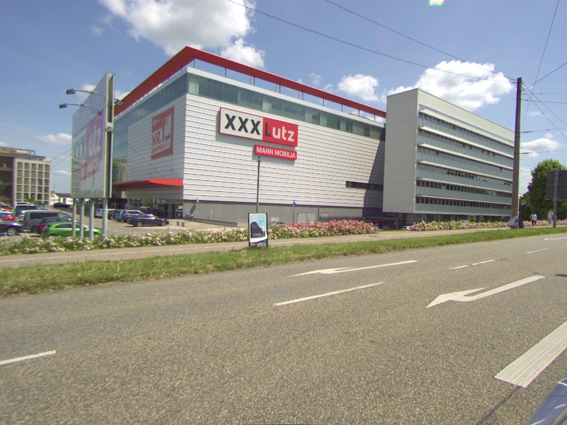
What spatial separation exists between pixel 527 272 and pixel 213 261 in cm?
786

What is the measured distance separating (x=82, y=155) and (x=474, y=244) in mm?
18088

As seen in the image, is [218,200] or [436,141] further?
[436,141]

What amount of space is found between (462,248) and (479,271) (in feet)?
19.4

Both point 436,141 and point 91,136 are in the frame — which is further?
point 436,141

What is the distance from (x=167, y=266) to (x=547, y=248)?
15.1 m

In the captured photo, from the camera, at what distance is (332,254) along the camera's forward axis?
11.6m

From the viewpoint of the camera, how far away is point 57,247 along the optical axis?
1130 centimetres

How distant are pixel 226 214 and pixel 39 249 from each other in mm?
52837

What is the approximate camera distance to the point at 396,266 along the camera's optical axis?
9.51 meters

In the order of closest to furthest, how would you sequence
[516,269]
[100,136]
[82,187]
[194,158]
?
[516,269] < [100,136] < [82,187] < [194,158]

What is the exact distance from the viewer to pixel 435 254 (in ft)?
40.7

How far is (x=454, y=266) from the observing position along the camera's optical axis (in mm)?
9711

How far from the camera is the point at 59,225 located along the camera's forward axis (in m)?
26.2

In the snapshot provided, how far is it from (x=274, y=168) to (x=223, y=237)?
55.9 metres

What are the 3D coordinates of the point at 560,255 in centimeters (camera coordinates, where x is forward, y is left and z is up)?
(1227, -974, -146)

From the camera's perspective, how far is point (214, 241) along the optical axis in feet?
48.1

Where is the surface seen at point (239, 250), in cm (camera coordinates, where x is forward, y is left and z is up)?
(1062, 134, -111)

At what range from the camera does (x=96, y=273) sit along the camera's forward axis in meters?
7.38

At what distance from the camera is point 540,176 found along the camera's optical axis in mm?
45305

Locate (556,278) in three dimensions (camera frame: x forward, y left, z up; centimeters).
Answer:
(792, -617, -143)

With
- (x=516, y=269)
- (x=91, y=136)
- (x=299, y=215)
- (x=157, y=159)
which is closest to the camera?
(x=516, y=269)

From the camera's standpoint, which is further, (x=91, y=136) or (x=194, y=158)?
(x=194, y=158)
